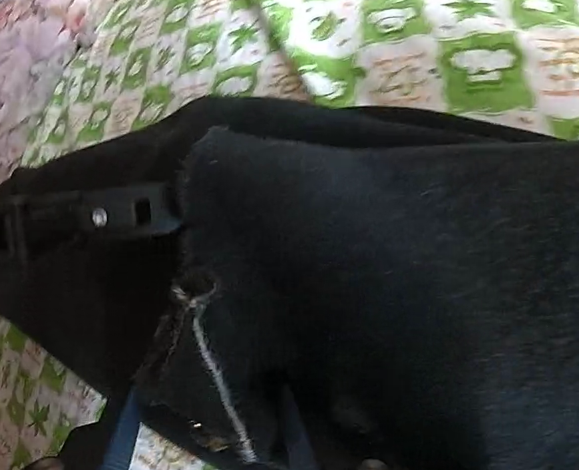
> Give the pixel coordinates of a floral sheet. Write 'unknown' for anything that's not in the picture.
x=39, y=19
